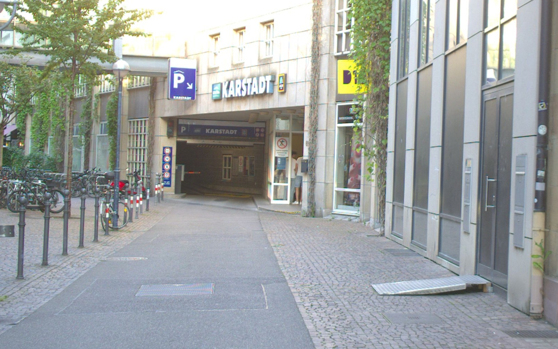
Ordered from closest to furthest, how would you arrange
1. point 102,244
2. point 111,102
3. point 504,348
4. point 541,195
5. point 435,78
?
point 504,348
point 541,195
point 435,78
point 102,244
point 111,102

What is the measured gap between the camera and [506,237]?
44.6 feet

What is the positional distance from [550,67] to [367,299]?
11.5 feet

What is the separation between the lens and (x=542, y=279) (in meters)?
11.5

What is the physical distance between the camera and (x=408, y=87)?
23.7m

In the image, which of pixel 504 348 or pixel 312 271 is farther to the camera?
pixel 312 271

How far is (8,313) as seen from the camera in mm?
12643

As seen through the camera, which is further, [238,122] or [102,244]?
[238,122]

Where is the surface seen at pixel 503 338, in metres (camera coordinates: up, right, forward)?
(-1.45, 2.00, 10.65)

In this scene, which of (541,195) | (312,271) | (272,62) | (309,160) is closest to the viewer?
(541,195)

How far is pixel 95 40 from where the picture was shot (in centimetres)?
3344

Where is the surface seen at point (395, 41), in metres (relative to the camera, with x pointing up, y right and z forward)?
(2.77, 2.43, 25.09)

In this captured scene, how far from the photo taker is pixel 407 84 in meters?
23.7

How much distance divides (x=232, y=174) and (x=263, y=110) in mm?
15918

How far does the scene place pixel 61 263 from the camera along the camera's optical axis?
18354 millimetres

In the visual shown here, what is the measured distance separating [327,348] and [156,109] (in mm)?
41597

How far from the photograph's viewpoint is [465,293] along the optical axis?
14.1 metres

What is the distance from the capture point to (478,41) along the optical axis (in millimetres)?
15541

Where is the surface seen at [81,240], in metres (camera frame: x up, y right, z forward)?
(-1.28, -3.86, 23.46)

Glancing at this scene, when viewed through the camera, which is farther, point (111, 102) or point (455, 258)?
point (111, 102)

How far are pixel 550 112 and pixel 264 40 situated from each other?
92.5 feet

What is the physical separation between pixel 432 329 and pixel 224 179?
45973 millimetres

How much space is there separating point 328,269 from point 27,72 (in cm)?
2553
